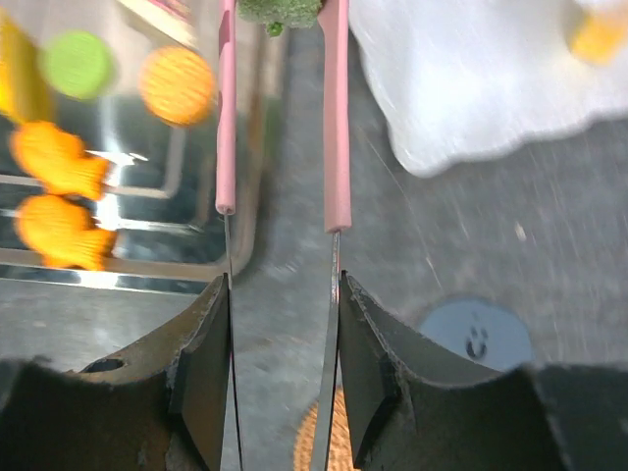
The breadth of the orange fish pastry at pixel x=58, y=231 is about 1.7 in.
The 3D distance between the blue-grey face coaster at pixel x=476, y=329 and the orange fish pastry at pixel x=58, y=231 comes to 11.0 in.
At full length, the orange fish pastry at pixel x=58, y=231 measures close to 2.4 in.
